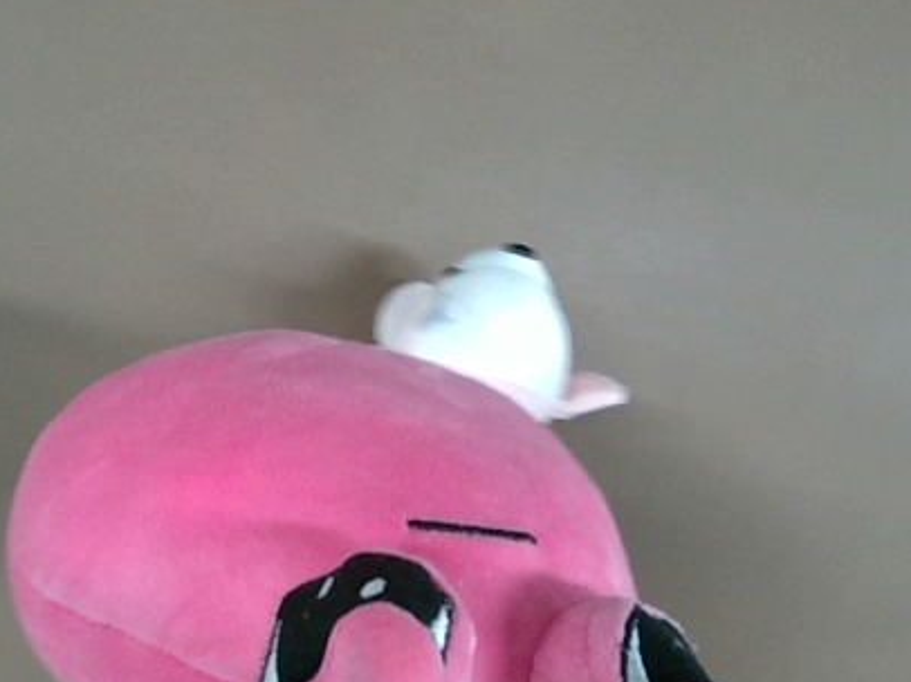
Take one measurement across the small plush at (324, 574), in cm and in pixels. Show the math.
True size ≈ 15.0 cm
Edge pixels: (10, 534), (669, 618)
Size in the image = sqrt((669 - 10)^2 + (618 - 534)^2) = 664 px
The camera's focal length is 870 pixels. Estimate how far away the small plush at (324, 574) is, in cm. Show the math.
Depth = focal length * true size / size in the image = 870 * 15.0 / 664 = 19.7 cm
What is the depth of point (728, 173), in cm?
63.8
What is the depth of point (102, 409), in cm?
21.3
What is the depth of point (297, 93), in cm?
53.8
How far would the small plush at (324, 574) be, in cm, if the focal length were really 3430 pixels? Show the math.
Depth = focal length * true size / size in the image = 3430 * 15.0 / 664 = 77.5 cm
